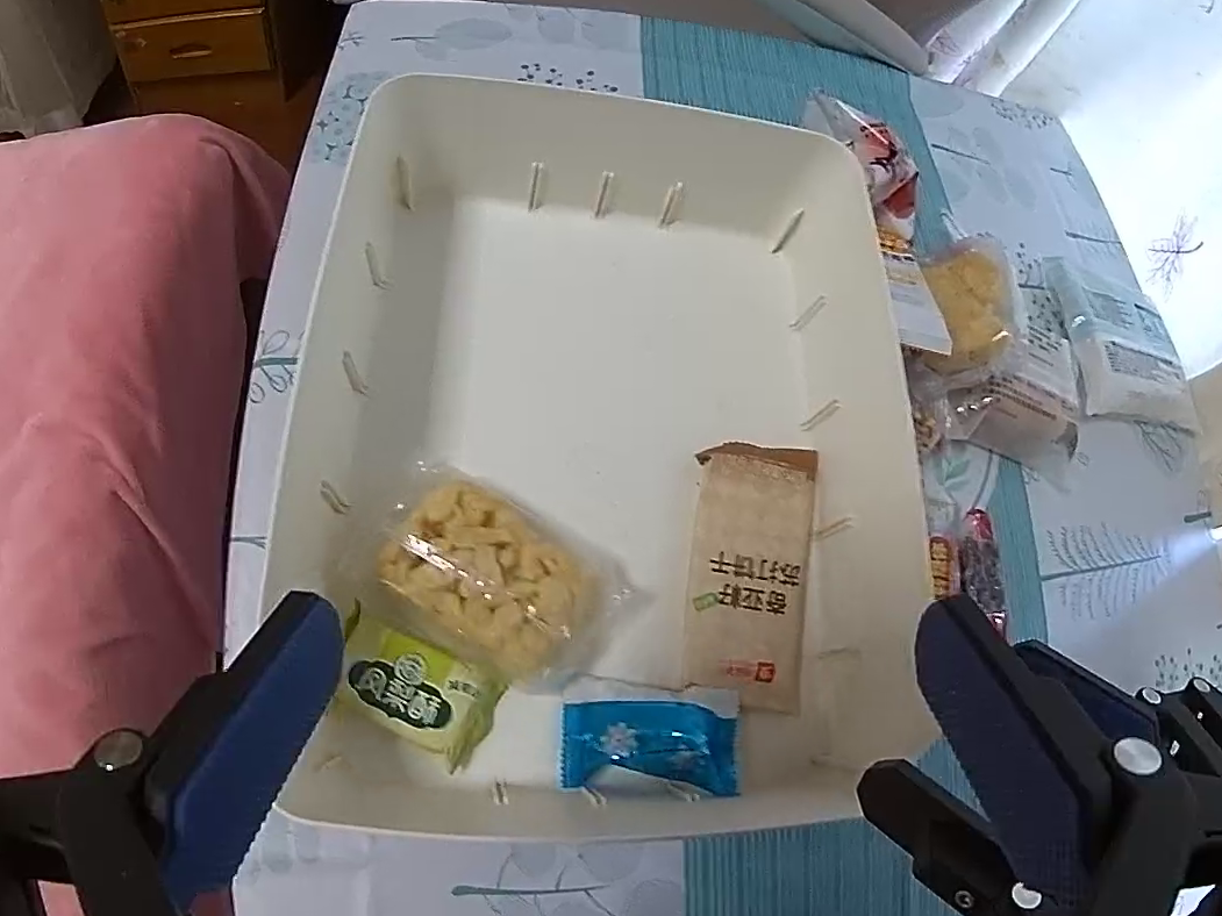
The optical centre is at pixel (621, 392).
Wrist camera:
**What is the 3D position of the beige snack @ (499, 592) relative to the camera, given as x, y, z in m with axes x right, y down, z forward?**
(-0.050, 0.078, 0.284)

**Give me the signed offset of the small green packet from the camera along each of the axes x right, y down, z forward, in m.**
(-0.082, 0.119, 0.270)

